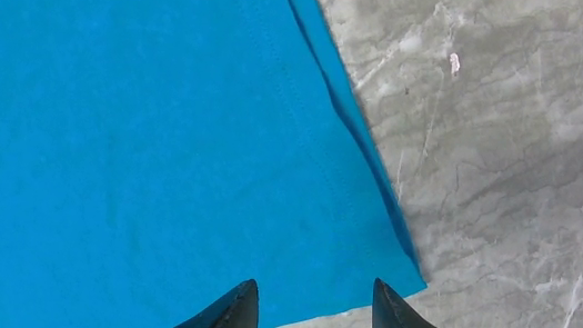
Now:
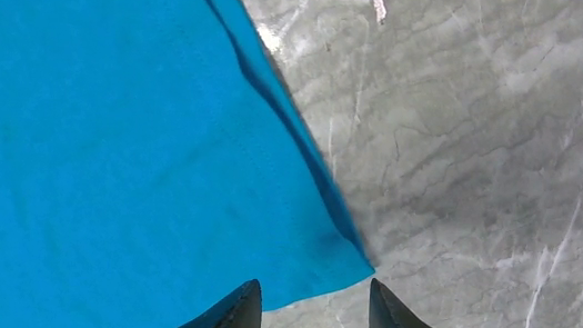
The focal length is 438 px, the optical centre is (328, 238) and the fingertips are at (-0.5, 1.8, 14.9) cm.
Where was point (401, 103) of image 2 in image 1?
[465, 142]
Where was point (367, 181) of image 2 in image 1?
[427, 207]
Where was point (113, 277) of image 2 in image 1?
[185, 276]
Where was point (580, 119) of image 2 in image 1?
out of view
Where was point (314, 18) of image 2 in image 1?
[398, 66]
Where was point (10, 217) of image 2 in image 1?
[100, 215]
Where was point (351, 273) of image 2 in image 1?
[406, 286]
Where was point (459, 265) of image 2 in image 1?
[502, 286]
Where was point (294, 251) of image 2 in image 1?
[358, 263]
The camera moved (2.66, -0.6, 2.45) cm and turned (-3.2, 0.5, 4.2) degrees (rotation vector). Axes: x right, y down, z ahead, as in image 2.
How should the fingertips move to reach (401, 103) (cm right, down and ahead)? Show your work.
Match in image 1: (465, 142)
Lens distortion: small
With the camera's turn undone = (465, 142) rotated by (3.2, -0.5, -4.2) degrees = (454, 107)
Parallax in x = 454 - 401 = 53 px
Pixels from centre = 454 - 328 = 126 px
Depth = (focal length · move right - pixels from centre · move ahead) / parallax = (438 · 2.66 - 126 · 2.45) / 53 = (1165.08 - 308.7) / 53 = 856.38 / 53 = 16.2 cm
Right of the camera = (x - centre x) · depth / focal length = (401 - 328) · 16.2 / 438 = 2.7 cm
Down from the camera = (y - centre y) · depth / focal length = (103 - 238) · 16.2 / 438 = -5.0 cm
Offset = (right, down, depth) - fingertips = (2.7, -5.0, 16.2) - (-0.5, 1.8, 14.9) = (3.2, -6.8, 1.3) cm
Would closing now pinch that exact spot? no
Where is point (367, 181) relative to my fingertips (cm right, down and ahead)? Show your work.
Match in image 1: (427, 207)
Lens distortion: small
With the camera's turn undone = (427, 207) rotated by (3.2, -0.5, -4.2) degrees = (420, 175)
Parallax in x = 420 - 367 = 53 px
Pixels from centre = 420 - 328 = 92 px
Depth = (focal length · move right - pixels from centre · move ahead) / parallax = (438 · 2.66 - 92 · 2.45) / 53 = (1165.08 - 225.4) / 53 = 939.68 / 53 = 17.7 cm
Right of the camera = (x - centre x) · depth / focal length = (367 - 328) · 17.7 / 438 = 1.6 cm
Down from the camera = (y - centre y) · depth / focal length = (181 - 238) · 17.7 / 438 = -2.3 cm
Offset = (right, down, depth) - fingertips = (1.6, -2.3, 17.7) - (-0.5, 1.8, 14.9) = (2.1, -4.1, 2.8) cm
Would closing now pinch that exact spot? no
